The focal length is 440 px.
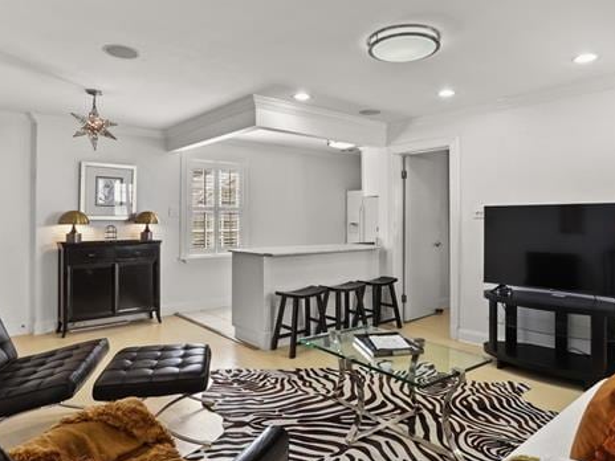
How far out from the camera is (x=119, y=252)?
524cm

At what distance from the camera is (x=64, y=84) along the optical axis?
3895 millimetres

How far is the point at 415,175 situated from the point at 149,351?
378 centimetres

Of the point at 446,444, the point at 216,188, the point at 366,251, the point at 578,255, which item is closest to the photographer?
the point at 446,444

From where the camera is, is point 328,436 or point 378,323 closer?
point 328,436

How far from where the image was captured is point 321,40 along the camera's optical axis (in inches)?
114

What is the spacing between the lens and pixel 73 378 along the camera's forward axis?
7.96 ft

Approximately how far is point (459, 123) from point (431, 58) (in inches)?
60.2

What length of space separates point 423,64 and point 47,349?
438 cm

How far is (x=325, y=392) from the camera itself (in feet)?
10.4

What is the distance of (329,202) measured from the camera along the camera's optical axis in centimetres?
747

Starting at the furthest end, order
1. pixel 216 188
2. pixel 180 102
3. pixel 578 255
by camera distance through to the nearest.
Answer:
pixel 216 188
pixel 180 102
pixel 578 255

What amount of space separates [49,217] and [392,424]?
14.7ft

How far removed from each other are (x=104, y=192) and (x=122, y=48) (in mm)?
2770

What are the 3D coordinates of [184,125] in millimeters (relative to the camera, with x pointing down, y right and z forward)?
(-1262, -1463, 5398)

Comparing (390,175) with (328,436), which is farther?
(390,175)

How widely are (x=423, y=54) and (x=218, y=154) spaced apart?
158 inches

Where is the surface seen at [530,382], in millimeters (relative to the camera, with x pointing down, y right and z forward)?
(1192, 1756, 3368)

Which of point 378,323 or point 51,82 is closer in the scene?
point 51,82

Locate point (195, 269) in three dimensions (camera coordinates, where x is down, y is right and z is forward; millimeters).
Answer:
(545, -1542, 6186)

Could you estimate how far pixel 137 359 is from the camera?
2790 mm

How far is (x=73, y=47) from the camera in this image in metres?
3.08

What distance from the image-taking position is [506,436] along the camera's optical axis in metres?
2.49
